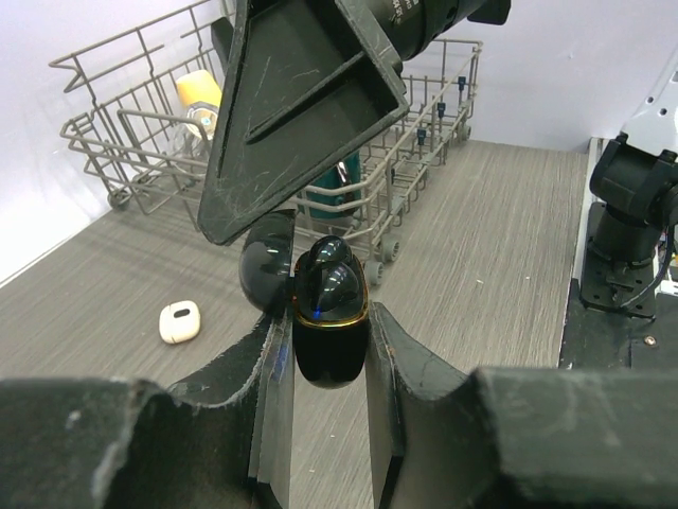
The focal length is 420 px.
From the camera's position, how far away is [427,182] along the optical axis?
66.8 cm

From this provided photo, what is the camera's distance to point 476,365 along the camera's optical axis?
41.4 cm

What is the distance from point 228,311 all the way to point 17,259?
0.383 m

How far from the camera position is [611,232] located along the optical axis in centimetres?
46.9

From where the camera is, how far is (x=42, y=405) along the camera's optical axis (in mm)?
32

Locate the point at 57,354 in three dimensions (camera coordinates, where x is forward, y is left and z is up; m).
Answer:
(0.477, 0.327, -0.113)

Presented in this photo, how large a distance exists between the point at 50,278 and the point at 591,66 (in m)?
0.880

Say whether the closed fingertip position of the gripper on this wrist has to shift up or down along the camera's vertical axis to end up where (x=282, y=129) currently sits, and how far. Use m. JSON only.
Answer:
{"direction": "up", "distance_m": 0.061}

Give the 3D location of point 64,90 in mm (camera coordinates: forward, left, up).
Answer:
(571, 383, 231)

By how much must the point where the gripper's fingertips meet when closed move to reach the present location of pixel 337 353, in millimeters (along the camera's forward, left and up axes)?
(-32, -3, -9)

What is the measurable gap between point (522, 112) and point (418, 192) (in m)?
0.271

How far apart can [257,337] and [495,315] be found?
40.6 centimetres

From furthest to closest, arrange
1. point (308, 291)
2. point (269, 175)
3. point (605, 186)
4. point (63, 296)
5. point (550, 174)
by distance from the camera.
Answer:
1. point (550, 174)
2. point (63, 296)
3. point (605, 186)
4. point (269, 175)
5. point (308, 291)

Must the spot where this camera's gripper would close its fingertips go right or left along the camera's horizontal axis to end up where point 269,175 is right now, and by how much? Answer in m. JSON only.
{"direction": "left", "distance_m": 0.021}

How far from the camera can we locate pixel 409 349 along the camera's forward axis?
9.5cm

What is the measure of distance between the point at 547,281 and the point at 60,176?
28.53 inches

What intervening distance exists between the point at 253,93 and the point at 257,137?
0.015 metres

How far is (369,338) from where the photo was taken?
11.7 cm

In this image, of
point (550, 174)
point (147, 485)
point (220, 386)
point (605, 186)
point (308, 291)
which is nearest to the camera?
point (147, 485)

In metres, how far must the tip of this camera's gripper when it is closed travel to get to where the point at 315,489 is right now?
0.261

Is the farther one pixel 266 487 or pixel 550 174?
pixel 550 174

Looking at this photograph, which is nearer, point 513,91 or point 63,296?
point 63,296

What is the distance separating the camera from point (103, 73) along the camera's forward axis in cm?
65.1

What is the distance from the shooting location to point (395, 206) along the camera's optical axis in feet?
1.722

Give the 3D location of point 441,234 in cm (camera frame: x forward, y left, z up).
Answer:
(56.8, -13.8, 3.0)

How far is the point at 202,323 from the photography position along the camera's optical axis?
0.491 metres

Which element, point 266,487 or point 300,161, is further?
point 300,161
